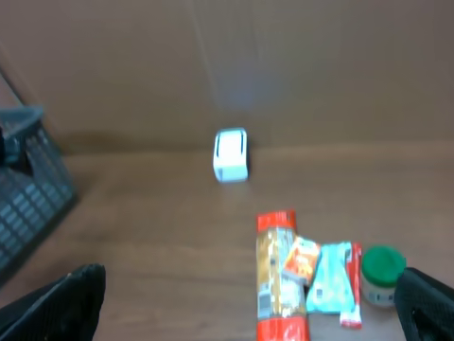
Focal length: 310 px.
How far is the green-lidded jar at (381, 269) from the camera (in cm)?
52.4
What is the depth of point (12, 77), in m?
1.007
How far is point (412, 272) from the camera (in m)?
0.087
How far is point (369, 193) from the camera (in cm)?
71.3
